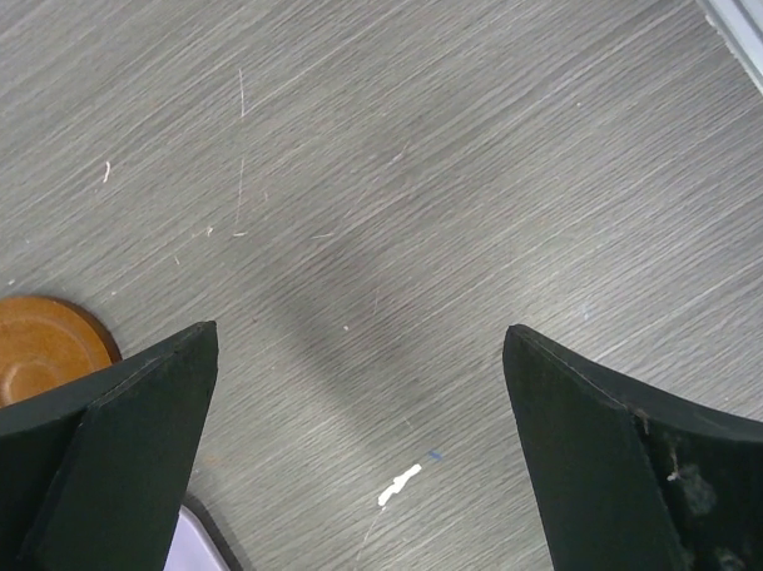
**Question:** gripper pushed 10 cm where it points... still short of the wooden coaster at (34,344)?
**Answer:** no

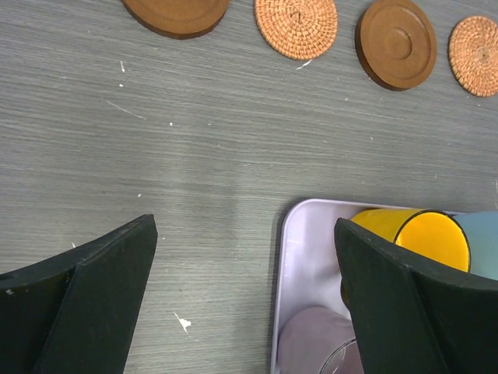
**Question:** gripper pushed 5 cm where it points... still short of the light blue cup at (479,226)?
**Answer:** yes

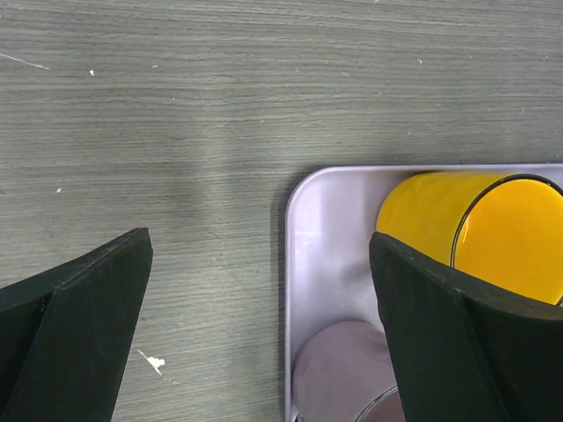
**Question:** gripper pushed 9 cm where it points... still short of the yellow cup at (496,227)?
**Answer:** no

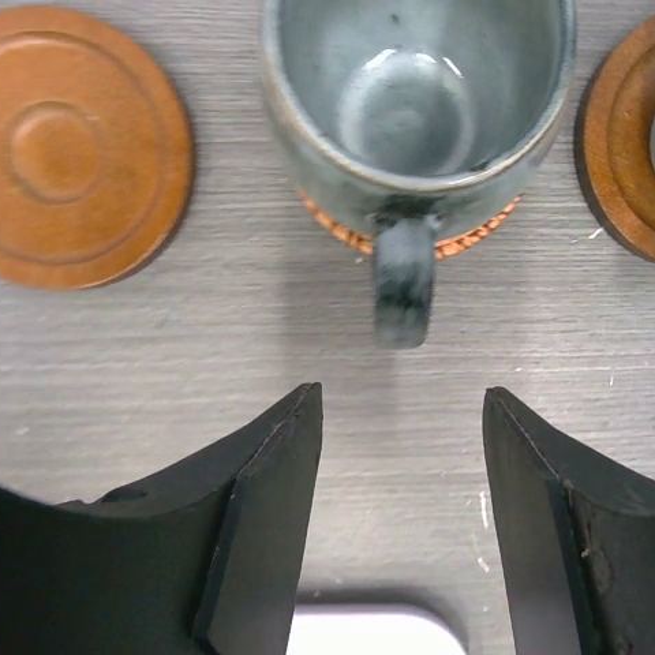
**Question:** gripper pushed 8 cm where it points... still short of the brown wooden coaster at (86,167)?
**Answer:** yes

